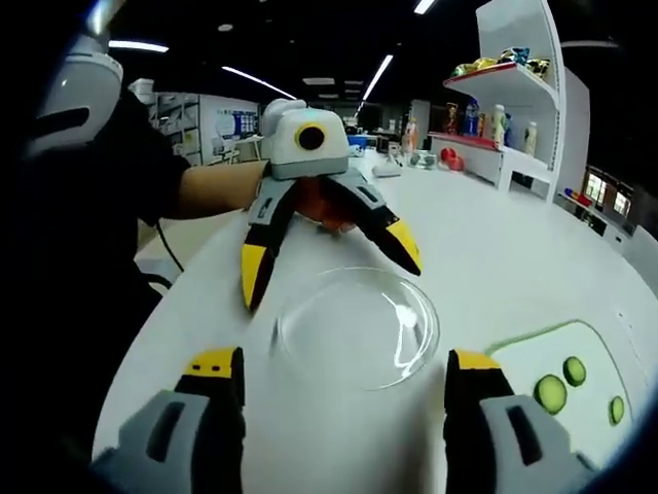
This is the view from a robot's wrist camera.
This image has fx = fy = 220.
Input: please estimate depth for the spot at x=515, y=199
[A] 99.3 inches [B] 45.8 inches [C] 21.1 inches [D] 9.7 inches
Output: C
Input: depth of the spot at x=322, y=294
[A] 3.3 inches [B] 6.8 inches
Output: B
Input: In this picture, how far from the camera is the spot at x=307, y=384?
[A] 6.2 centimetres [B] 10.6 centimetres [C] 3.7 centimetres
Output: B
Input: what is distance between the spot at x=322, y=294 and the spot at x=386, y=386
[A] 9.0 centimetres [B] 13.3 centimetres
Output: A
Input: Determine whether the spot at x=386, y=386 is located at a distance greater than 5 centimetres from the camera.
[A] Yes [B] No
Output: A
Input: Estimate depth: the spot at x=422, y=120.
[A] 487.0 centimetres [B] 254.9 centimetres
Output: A
